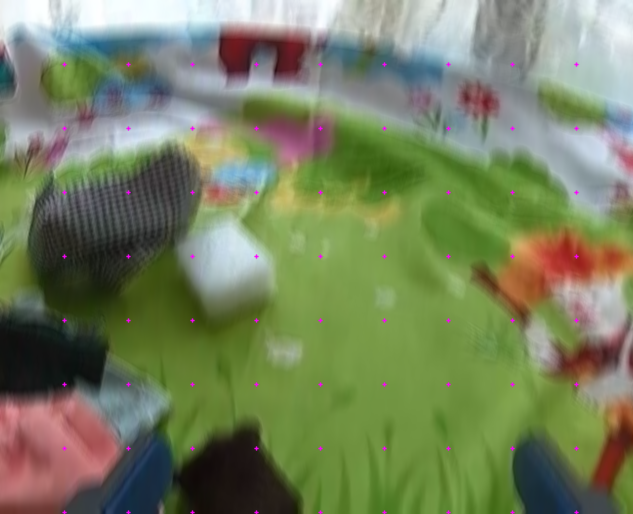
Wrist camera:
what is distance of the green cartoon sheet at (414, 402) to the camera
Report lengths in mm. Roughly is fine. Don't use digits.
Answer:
two hundred forty-five millimetres
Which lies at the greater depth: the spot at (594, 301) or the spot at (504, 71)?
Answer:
the spot at (504, 71)
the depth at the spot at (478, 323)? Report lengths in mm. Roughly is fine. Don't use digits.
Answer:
two hundred eighty-five millimetres
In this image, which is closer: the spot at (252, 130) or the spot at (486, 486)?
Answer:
the spot at (486, 486)
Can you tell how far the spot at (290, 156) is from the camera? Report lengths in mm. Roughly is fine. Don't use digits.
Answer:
four hundred twenty-four millimetres
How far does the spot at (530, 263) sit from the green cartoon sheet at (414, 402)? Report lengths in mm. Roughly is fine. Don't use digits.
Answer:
one hundred forty-six millimetres
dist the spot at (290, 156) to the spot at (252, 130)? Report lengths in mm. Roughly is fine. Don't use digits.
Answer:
fifty-nine millimetres
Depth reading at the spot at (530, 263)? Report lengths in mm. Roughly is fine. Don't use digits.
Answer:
three hundred seventeen millimetres
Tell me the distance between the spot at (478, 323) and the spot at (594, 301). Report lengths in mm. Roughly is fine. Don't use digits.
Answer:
ninety-five millimetres
